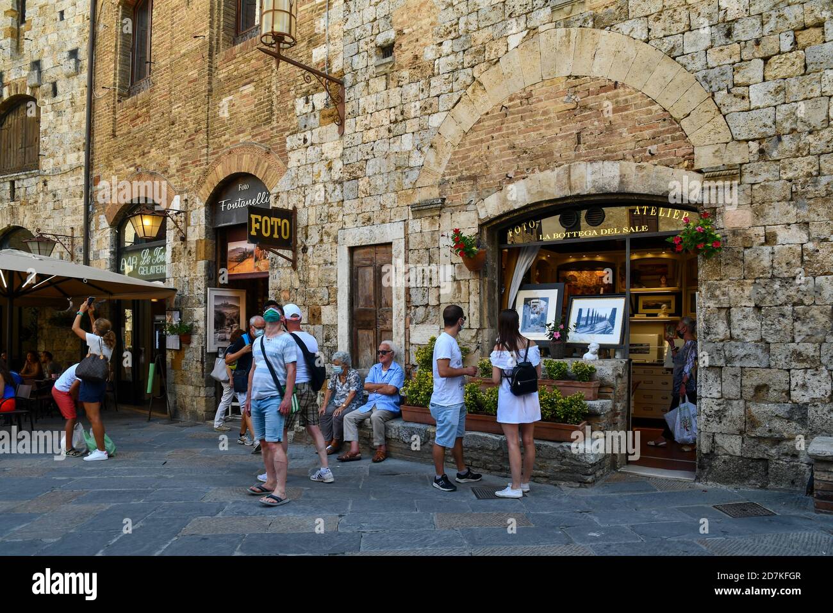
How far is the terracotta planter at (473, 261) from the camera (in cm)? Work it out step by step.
Edge pixels: (460, 257), (486, 257)
Actual span ≈ 30.8 cm
Apparent span = 486 − 460 = 26 px
Focal length ≈ 630 px
Distance from the camera = focal length × actual span / apparent span = 630 × 30.8 / 26 = 746.3 cm
